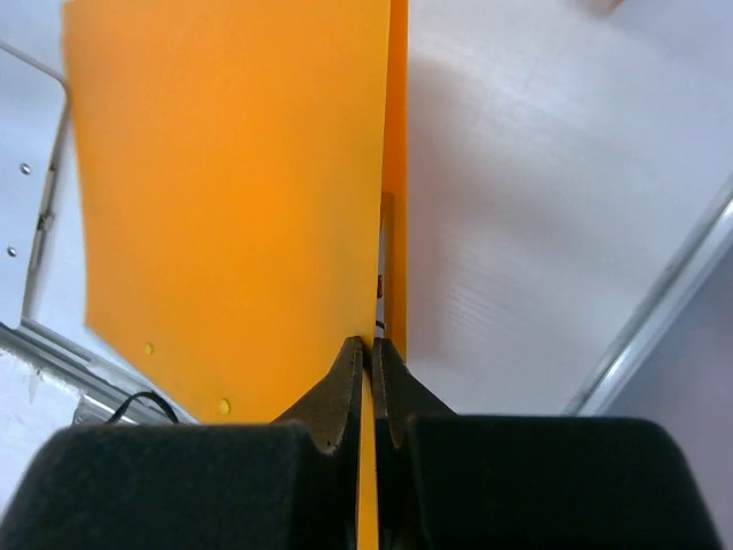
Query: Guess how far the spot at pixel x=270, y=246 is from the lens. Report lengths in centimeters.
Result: Maybe 20.1 centimeters.
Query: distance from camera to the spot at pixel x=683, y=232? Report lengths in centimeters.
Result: 25.0 centimeters or so.
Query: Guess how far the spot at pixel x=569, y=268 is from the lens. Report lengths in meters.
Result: I'd estimate 0.269 meters.
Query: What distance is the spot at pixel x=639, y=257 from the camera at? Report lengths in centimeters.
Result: Its depth is about 25.8 centimeters.
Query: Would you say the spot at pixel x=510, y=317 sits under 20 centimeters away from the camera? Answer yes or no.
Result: no
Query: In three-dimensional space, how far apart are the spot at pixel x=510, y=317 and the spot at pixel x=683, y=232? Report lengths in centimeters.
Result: About 10.7 centimeters.
